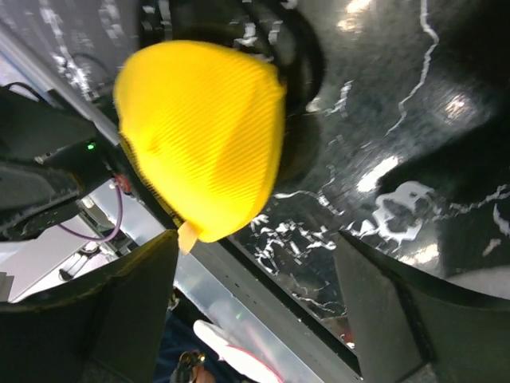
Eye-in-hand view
sideways move needed to align with the bra near (x=203, y=136) in centimetres? Leave out the unit. Count right as positive.

-2.4

Please estimate how far the bra near (x=203, y=136) lies ahead of the gripper tips along its pointing axis. I need it in centimetres. Leave out the unit.

3.4

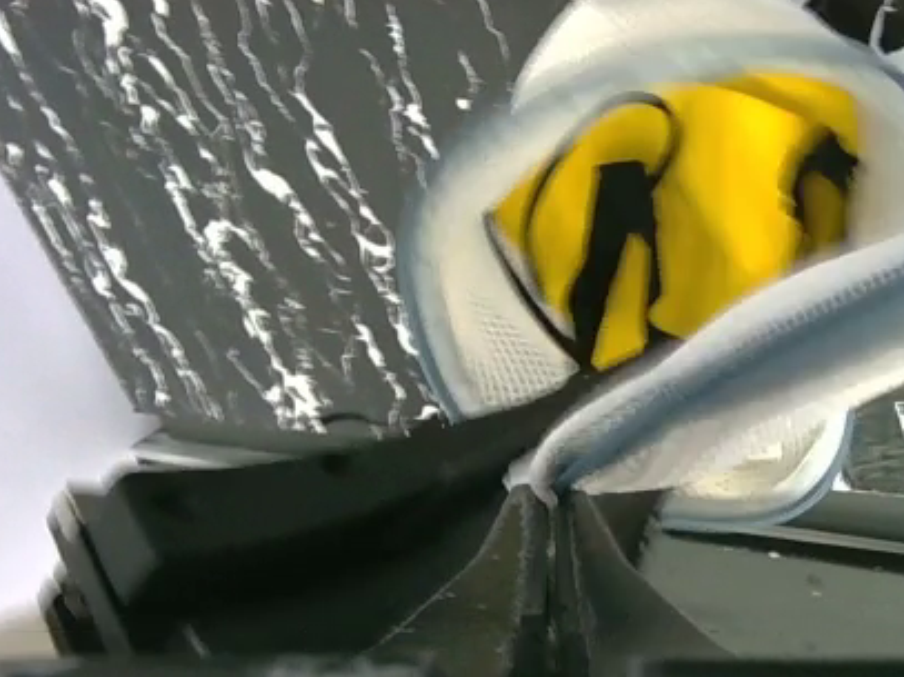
sideways move needed to align with the bra near (x=734, y=185) in centimetres? Leave out the unit. Positive means right.

+5.9

Please estimate how far the bra near (x=734, y=185) lies ahead of the gripper tips along its pointing axis. I need it in centimetres. Leave out the unit.

15.7

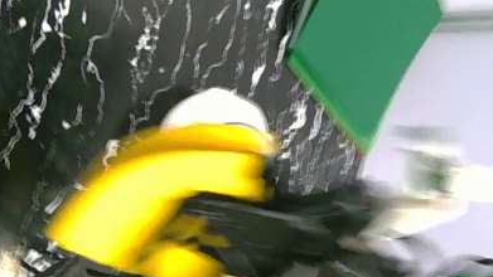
sideways move needed to align with the bra near (x=151, y=207) in centimetres? Leave out the unit. Count right as positive.

-3.8

Please estimate how far the bra near (x=151, y=207) lies ahead of the gripper tips along its pointing axis. I need it in centimetres. Leave out the unit.

13.4

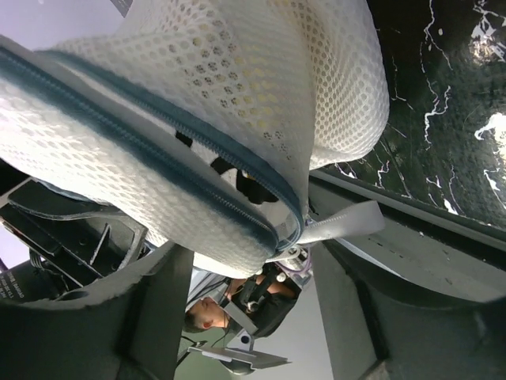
sideways move needed to align with the blue zip near (x=159, y=151) in centimetres? Leave out the unit. Use signs: + is right.

-2.3

